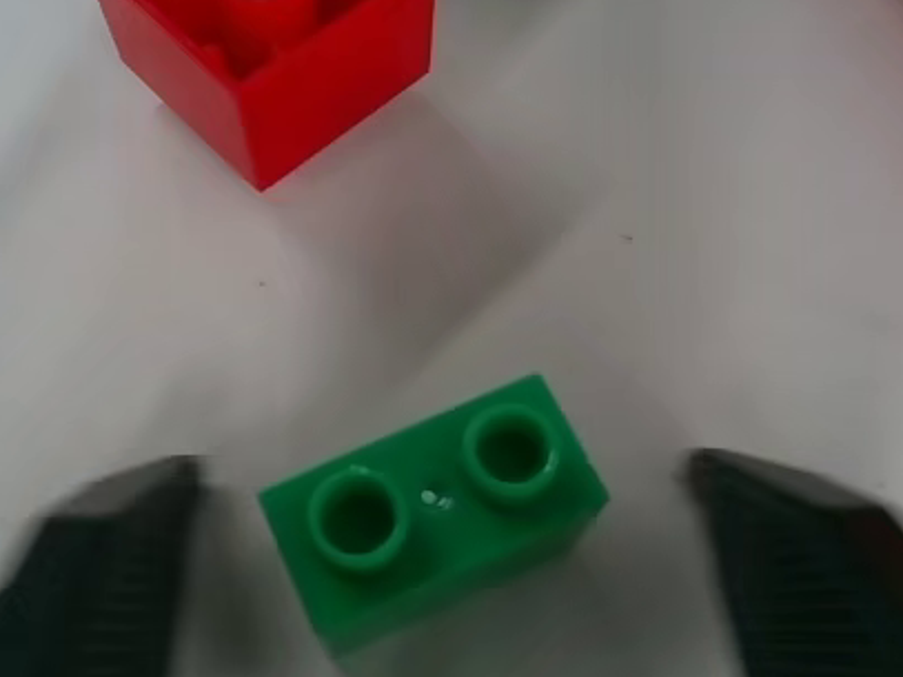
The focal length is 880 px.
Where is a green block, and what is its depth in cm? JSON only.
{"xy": [486, 489], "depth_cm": 9.1}
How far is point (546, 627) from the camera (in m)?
0.109
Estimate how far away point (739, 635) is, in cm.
9.0
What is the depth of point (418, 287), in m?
0.128
